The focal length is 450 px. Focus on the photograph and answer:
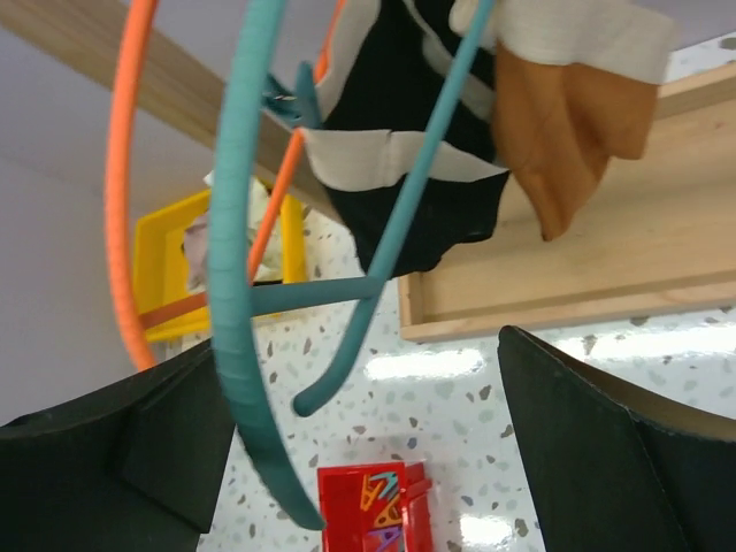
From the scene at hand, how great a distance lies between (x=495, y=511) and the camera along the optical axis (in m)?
0.525

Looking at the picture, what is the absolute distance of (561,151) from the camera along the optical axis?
30.7 cm

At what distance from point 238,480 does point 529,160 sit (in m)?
0.650

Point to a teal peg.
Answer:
[296,98]

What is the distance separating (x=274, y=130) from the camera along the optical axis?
0.342 metres

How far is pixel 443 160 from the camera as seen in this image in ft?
1.010

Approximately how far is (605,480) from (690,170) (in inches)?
21.32

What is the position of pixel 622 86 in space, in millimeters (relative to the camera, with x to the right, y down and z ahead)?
(149, -119, 272)

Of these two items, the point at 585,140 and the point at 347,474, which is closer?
the point at 585,140

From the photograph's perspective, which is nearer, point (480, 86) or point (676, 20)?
point (480, 86)

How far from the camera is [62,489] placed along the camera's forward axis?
61 millimetres

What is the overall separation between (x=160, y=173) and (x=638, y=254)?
0.733 meters

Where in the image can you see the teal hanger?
[230, 230]

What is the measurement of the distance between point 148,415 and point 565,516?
0.088m

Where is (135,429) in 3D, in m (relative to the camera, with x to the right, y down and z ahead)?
(-0.042, 0.026, 0.078)

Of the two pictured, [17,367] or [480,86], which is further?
[17,367]

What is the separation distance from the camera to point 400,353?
2.046 ft

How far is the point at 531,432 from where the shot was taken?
118 millimetres

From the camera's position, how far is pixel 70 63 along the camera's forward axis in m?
0.225
